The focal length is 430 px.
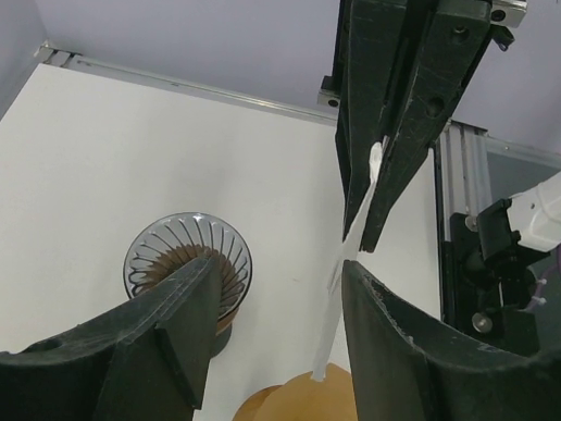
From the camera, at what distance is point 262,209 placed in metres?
0.644

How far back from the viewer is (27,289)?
534mm

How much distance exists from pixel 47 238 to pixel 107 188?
0.344 feet

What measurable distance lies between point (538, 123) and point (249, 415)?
2.368 ft

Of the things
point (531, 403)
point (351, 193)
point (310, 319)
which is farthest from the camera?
point (310, 319)

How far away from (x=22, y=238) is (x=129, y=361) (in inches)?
23.16

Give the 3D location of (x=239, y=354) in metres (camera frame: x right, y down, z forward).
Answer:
(-0.051, 0.180, 0.531)

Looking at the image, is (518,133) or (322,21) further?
(518,133)

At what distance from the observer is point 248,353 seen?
533 millimetres

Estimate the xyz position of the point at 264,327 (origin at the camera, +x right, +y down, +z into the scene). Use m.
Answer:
(-0.020, 0.153, 0.552)

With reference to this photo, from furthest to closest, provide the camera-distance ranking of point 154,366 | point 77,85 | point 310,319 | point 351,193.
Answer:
point 77,85, point 310,319, point 351,193, point 154,366

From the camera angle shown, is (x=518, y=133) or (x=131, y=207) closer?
(x=131, y=207)

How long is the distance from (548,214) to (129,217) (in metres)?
0.532

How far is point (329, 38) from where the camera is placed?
2.270ft

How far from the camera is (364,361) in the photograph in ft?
0.312

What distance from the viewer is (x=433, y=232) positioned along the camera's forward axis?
67.0 cm

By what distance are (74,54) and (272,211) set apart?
0.477m

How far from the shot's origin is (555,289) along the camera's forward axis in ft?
2.117

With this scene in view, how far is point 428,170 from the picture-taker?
28.89 inches

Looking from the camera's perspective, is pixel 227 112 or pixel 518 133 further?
pixel 518 133

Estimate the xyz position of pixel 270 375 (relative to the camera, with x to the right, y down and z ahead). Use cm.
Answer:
(-1.3, 20.5, 52.3)

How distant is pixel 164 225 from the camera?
1.285 feet

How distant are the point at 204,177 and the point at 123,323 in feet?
1.906
